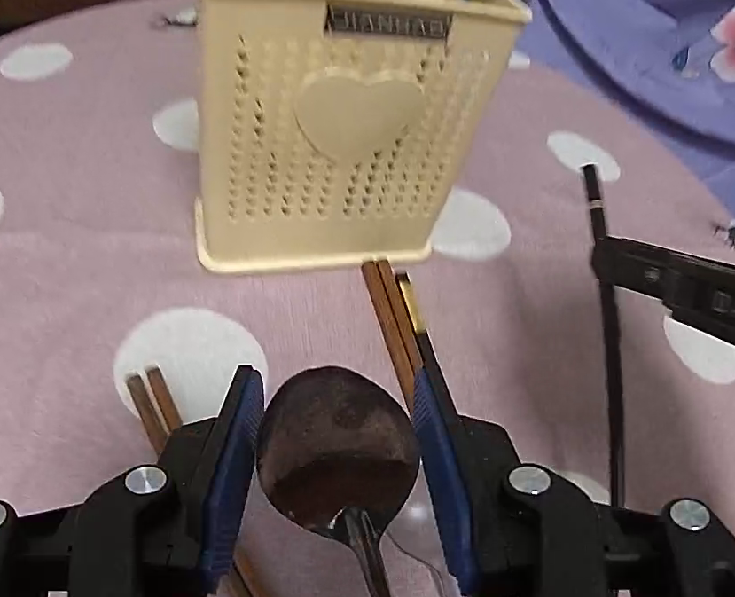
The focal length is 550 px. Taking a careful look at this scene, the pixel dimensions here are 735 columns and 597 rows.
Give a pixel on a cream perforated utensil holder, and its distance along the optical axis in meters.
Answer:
(352, 113), 0.221 meters

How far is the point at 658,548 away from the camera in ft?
0.222

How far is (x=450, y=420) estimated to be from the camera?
0.327ft

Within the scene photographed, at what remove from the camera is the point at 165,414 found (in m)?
0.221

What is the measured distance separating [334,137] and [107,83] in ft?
0.866

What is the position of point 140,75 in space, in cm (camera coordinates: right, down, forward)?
(-18.8, -18.1, 39.4)

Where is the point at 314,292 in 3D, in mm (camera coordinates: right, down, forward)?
(-28, -3, 285)

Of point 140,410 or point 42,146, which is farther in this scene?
point 42,146

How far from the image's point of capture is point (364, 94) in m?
0.215

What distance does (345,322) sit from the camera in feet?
0.909

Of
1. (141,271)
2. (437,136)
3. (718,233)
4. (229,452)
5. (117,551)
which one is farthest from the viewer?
(718,233)

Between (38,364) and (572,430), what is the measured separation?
0.262 metres

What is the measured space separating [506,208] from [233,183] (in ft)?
0.671

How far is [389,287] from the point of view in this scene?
11.44 inches

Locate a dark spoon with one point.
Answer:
(339,454)

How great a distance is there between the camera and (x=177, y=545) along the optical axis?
0.231ft

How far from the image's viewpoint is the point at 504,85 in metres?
0.509

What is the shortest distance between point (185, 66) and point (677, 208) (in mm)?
451

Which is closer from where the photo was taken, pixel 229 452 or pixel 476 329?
pixel 229 452
